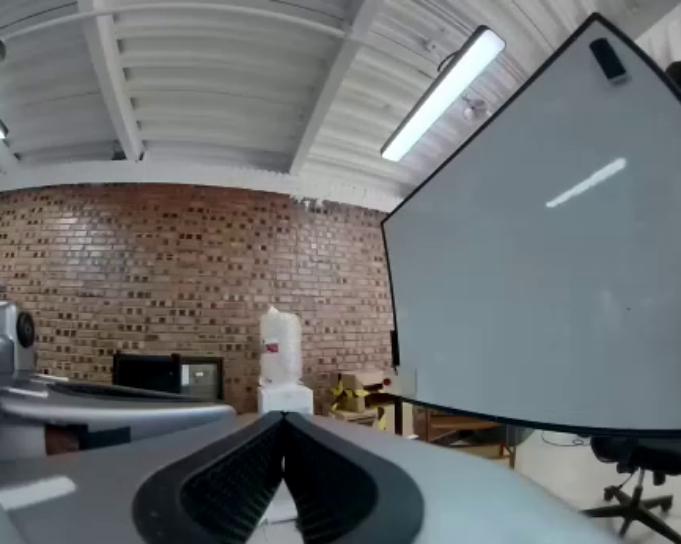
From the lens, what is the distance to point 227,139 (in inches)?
73.88

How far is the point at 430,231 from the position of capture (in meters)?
0.962

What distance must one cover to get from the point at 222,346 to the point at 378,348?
4.220 feet

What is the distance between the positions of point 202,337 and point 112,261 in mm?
906

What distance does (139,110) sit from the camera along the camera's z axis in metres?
1.309

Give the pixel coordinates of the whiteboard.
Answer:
[576, 291]

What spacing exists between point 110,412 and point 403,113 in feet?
8.157

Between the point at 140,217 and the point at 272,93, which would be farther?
the point at 272,93

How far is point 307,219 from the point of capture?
211.9 cm

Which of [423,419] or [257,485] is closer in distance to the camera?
[257,485]

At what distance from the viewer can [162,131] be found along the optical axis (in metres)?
1.574

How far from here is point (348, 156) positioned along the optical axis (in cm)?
239.7

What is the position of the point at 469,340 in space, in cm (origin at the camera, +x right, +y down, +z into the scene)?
(43.5, 21.6, 74.9)

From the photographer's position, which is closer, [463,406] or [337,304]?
[463,406]

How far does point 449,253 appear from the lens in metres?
0.869

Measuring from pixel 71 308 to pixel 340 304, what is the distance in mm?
2108

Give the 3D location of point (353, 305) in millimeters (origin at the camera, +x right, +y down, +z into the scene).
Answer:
(112, 288, 2041)

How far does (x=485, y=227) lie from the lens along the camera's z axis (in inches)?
28.70
